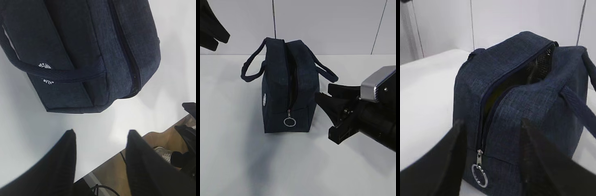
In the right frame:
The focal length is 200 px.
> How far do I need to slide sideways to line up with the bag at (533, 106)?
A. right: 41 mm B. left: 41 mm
A. right: 41 mm
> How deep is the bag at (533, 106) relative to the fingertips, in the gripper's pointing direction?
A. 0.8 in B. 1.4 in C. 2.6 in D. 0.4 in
C. 2.6 in
